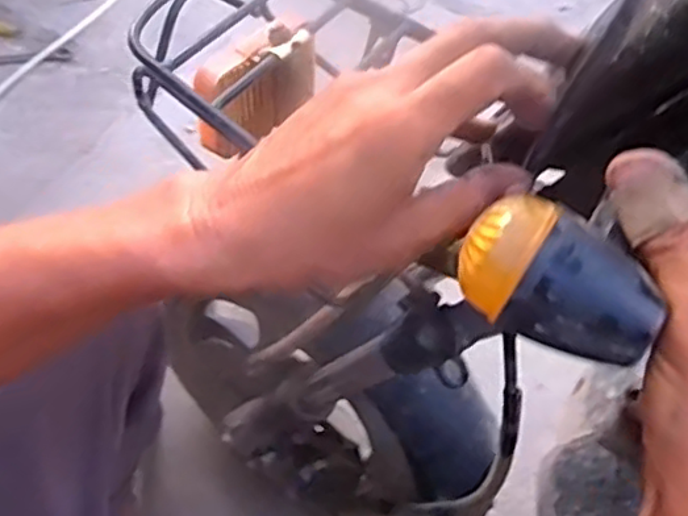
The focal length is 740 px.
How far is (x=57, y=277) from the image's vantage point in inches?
12.37

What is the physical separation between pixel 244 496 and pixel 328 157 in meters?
0.733

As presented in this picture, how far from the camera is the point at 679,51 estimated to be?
27.0 cm

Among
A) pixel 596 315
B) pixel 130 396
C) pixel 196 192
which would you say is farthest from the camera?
pixel 130 396

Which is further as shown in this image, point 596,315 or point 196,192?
point 196,192

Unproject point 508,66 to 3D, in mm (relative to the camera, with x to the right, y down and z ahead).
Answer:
(61, -72, 278)

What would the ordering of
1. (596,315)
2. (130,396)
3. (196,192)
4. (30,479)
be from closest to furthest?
(596,315) < (196,192) < (30,479) < (130,396)

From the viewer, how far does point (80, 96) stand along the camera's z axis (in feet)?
4.196

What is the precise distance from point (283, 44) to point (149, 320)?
0.203 metres

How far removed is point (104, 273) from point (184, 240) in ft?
0.123

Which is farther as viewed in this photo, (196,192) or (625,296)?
(196,192)

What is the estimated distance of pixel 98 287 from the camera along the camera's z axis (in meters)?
0.315

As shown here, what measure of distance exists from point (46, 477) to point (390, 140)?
0.372 meters

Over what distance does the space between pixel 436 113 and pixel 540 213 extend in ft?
0.176

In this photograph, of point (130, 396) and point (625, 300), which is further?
point (130, 396)

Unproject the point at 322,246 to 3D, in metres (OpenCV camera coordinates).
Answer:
(-0.009, -0.005, 0.302)

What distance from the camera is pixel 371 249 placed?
1.005 ft

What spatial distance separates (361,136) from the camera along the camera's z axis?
280 millimetres

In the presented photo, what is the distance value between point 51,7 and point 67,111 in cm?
23.2

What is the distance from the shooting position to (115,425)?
541mm

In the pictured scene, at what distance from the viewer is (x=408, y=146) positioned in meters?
0.280

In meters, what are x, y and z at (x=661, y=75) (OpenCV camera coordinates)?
(0.116, -0.068, 0.278)

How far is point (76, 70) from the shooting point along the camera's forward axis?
4.259 feet
